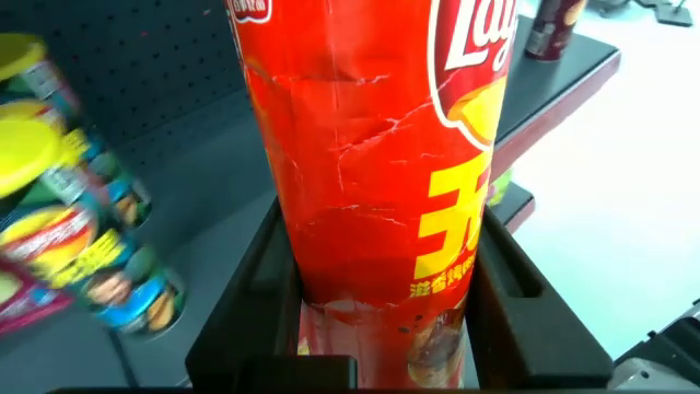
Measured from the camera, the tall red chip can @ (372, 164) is 2.6 inches away.
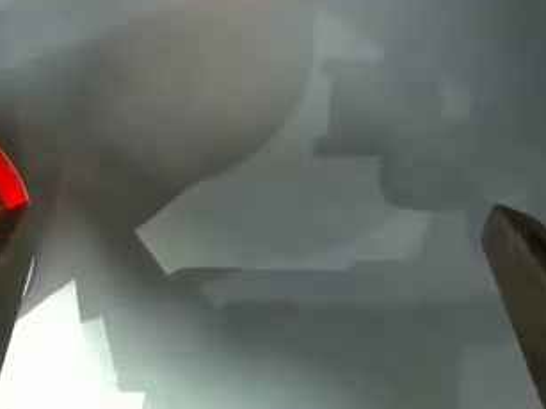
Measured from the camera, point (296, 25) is 6.6 inches away.
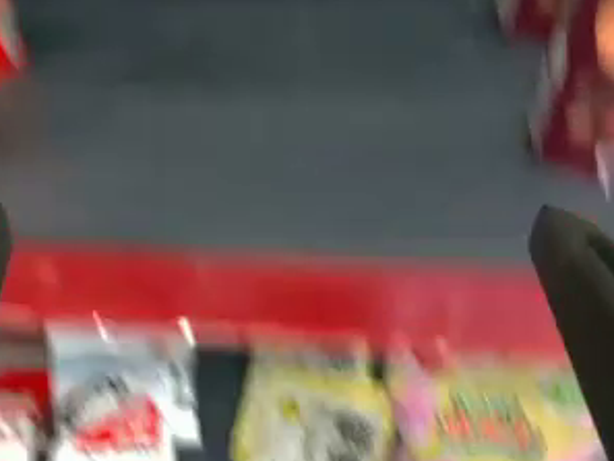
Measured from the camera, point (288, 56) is 18.1 inches away.
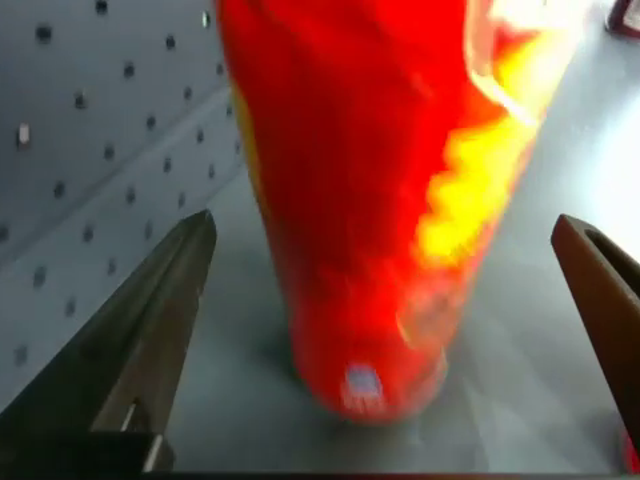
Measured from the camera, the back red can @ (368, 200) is 3.7 inches away.
